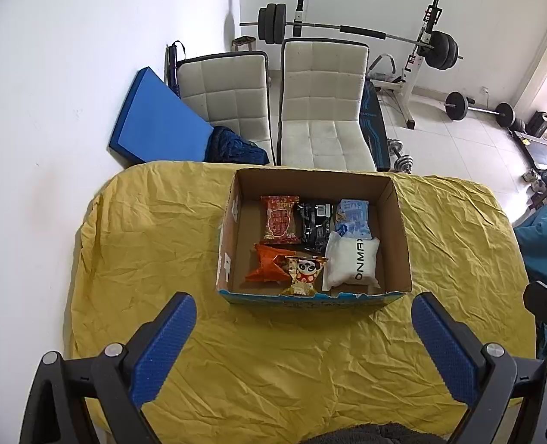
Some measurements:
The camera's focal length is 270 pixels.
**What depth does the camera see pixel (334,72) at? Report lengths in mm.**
1047 millimetres.

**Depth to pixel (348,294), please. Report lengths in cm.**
40.8 centimetres.

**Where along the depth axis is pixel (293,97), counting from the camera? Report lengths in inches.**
45.5 inches.

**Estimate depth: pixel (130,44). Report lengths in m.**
0.600 metres.

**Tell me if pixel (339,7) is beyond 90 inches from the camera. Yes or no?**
No.

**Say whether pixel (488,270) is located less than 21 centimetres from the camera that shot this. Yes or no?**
No.

